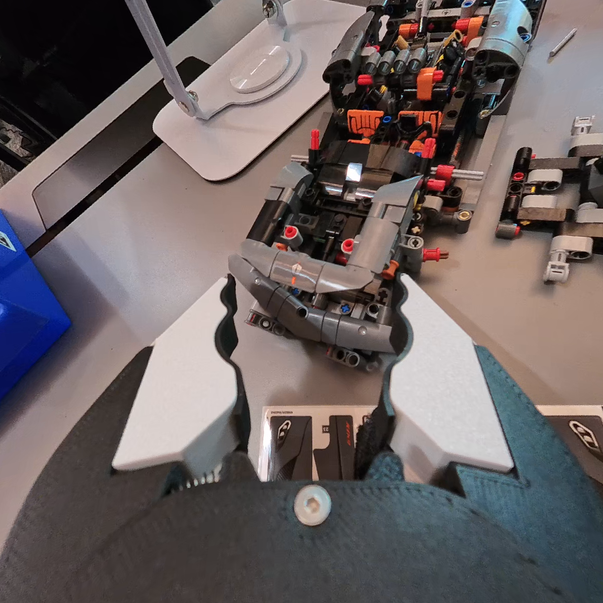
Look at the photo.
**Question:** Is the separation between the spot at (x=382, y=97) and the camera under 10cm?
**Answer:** No.

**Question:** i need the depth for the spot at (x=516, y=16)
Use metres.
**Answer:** 0.150

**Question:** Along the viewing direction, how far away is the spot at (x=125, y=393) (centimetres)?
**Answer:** 7.5

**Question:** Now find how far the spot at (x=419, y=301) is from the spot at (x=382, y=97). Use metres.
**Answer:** 0.134

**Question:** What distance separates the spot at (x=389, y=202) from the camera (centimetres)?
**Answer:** 12.5

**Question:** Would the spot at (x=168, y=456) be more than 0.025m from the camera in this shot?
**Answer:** Yes.

